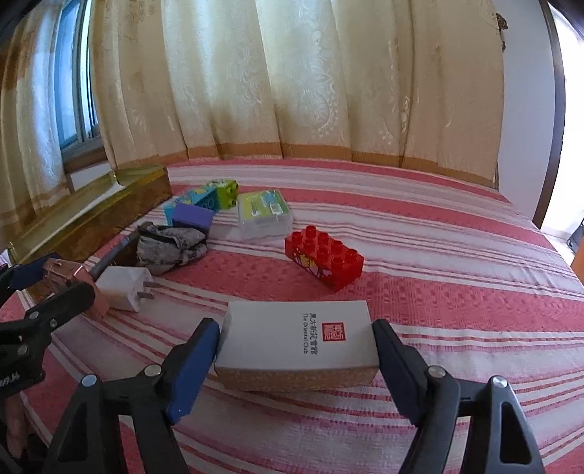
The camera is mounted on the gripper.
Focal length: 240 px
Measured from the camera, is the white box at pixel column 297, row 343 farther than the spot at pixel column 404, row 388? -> Yes.
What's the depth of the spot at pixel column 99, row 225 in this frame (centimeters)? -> Somewhere near 23.7 cm.
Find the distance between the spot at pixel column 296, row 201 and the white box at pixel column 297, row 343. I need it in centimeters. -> Straight line: 23.6 cm.
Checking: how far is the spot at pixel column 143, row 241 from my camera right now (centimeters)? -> 19.2 cm.
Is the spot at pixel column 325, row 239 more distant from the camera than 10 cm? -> Yes.
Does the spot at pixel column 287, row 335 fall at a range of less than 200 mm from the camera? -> Yes.
